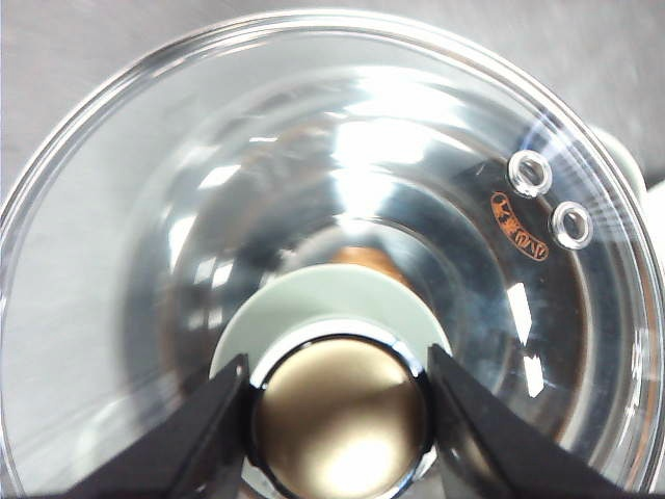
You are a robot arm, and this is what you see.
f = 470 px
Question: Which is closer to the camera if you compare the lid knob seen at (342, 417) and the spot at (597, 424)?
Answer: The lid knob seen at (342, 417)

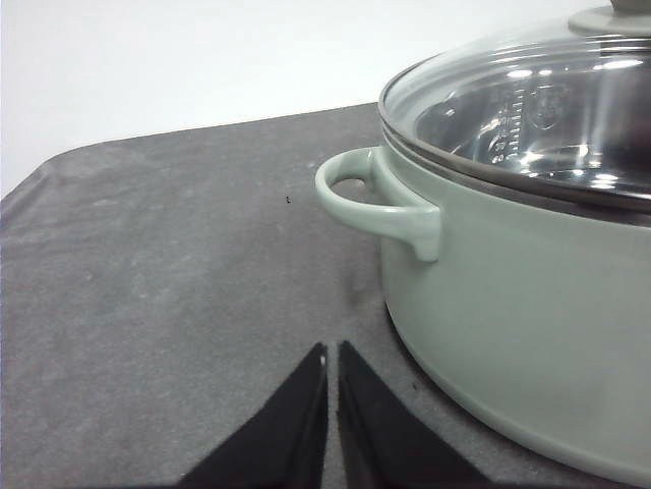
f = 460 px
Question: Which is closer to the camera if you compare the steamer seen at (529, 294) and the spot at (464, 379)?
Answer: The steamer seen at (529, 294)

